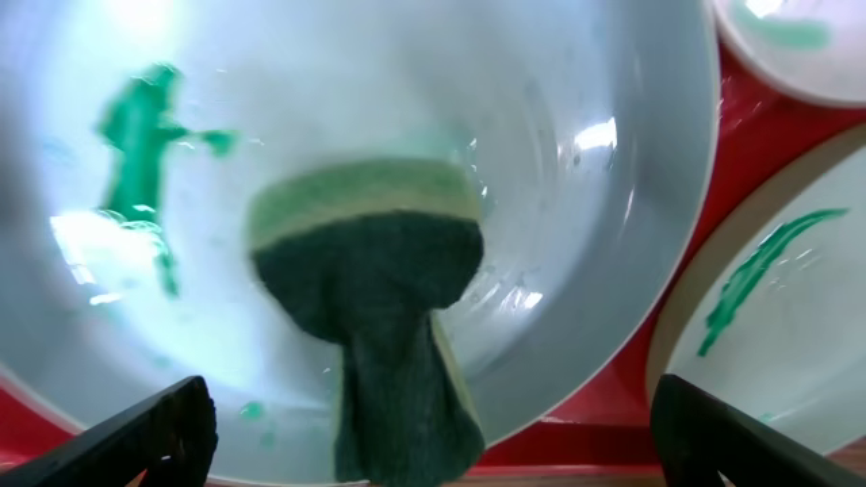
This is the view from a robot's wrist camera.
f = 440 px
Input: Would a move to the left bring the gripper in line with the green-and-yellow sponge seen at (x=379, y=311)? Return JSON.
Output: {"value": true}
